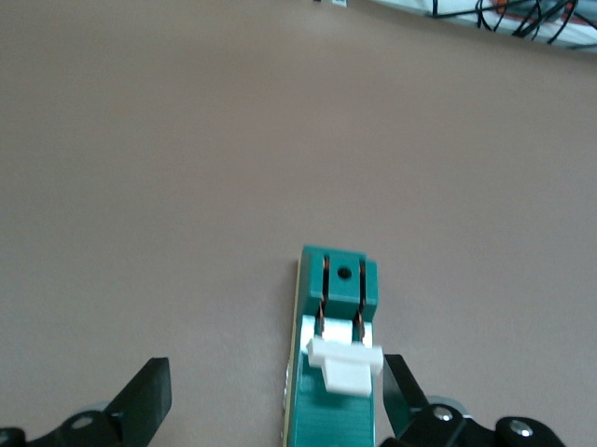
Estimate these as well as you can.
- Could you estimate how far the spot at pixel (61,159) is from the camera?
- Around 269 mm
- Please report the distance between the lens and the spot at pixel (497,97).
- Around 412 mm
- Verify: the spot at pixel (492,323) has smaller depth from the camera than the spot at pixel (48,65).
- Yep
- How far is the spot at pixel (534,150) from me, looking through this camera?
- Around 372 mm
